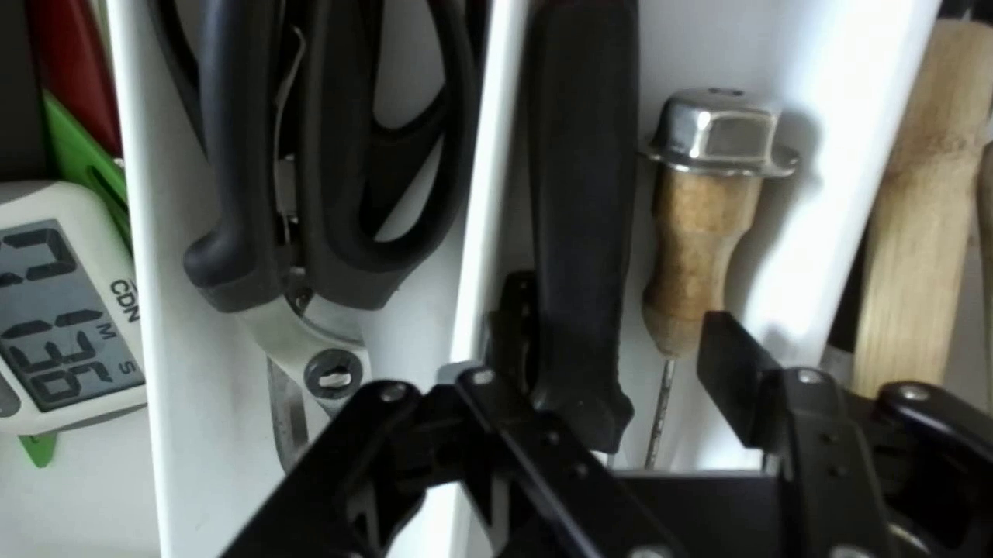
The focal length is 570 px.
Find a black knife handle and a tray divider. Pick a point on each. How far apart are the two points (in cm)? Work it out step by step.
Black knife handle: at (586, 194), depth ≈ 15.3 cm
Tray divider: at (488, 170), depth ≈ 14.8 cm
Gap in the image plane ≈ 2.7 cm
Depth gap = 15.3 - 14.8 = 0.5 cm
Total distance = √(gap in the image plane² + depth gap²) = √(2.7² + 0.5²) = 2.7 cm
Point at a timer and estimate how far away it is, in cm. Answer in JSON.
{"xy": [66, 302], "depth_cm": 18.0}
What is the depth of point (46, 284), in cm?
17.6
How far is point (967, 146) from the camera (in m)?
0.15
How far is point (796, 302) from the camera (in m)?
0.16
